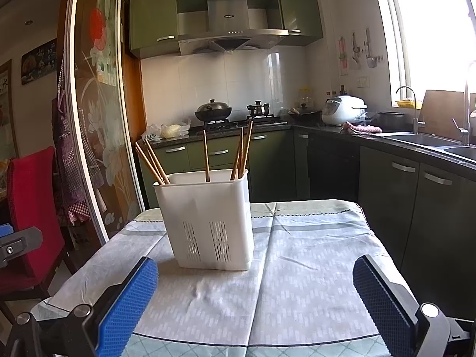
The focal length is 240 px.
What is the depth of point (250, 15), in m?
1.997
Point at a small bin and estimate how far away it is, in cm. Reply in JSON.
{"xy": [207, 220], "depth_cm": 35.6}
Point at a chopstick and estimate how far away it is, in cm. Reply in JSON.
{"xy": [207, 174], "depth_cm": 38.7}
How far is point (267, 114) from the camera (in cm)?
211.9
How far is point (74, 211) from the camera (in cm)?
118.3
